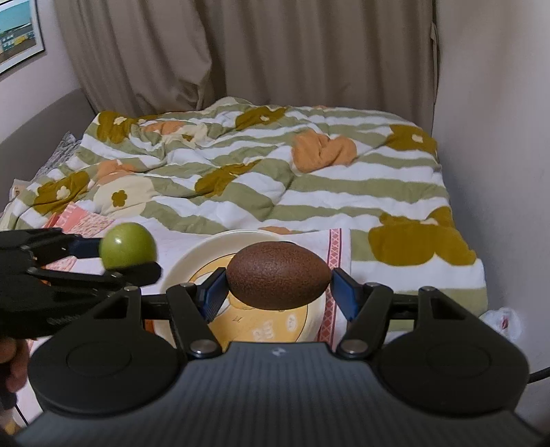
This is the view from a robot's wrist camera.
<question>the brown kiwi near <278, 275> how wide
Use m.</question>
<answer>approx. 0.038m</answer>
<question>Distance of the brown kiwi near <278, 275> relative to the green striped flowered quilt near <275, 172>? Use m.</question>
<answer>approx. 0.639m</answer>
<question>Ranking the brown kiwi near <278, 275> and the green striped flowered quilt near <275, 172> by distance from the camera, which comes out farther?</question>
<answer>the green striped flowered quilt</answer>
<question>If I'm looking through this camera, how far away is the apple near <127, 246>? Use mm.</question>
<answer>approx. 175mm</answer>
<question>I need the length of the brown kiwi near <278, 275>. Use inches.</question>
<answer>approx. 2.2in</answer>
